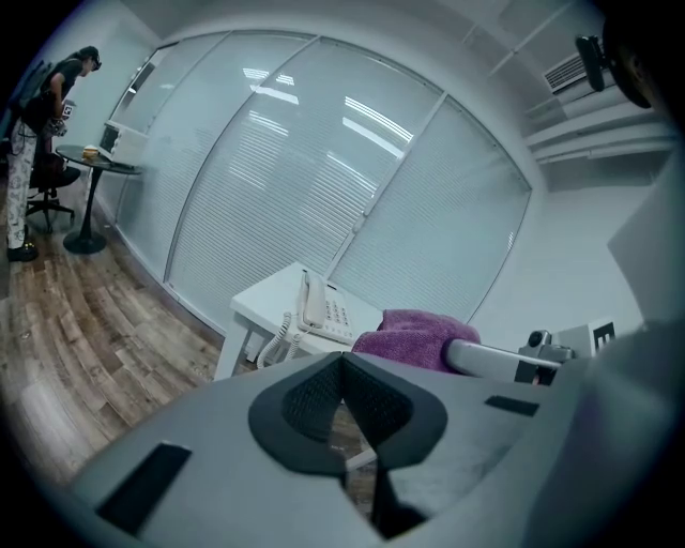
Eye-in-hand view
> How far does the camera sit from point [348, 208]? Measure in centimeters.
86.3 cm
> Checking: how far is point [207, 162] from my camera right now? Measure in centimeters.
75.8 cm
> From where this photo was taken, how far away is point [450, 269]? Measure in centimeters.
95.2 cm
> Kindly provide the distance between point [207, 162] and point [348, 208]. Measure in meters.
1.002 m
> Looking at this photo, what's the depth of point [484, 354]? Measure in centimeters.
9.3 cm
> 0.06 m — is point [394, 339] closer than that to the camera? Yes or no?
no
